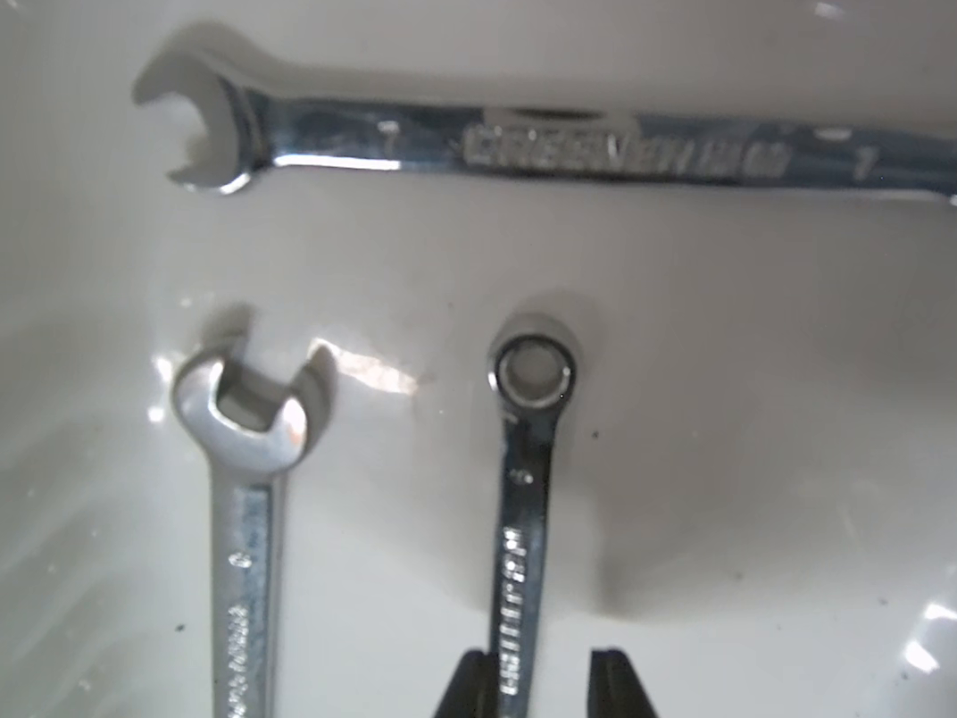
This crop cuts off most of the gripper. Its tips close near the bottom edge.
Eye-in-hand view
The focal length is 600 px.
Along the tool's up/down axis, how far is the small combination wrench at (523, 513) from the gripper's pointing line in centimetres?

In the eye-in-hand camera, the up/down gap between the gripper's aim and the small combination wrench at (523, 513) is 2.2 cm up.

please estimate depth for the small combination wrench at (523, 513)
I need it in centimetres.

The estimated depth of the small combination wrench at (523, 513) from the camera is 9.6 cm.

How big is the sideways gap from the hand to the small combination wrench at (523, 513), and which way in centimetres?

Measured sideways from the fingers, the position of the small combination wrench at (523, 513) is 0.1 cm to the left.

